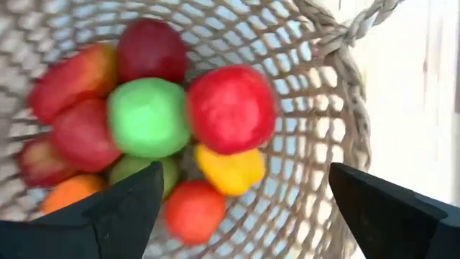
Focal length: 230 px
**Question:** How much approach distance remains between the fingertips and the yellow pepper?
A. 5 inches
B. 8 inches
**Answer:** A

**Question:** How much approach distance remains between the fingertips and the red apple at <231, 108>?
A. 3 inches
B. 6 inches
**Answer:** A

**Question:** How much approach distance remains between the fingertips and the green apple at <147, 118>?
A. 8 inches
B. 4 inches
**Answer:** B

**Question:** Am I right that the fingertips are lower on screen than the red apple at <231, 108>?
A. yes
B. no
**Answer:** A

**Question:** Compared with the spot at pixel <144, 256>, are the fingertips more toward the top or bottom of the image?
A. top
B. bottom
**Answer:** A

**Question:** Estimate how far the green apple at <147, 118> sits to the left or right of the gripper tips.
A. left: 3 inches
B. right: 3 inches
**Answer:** A

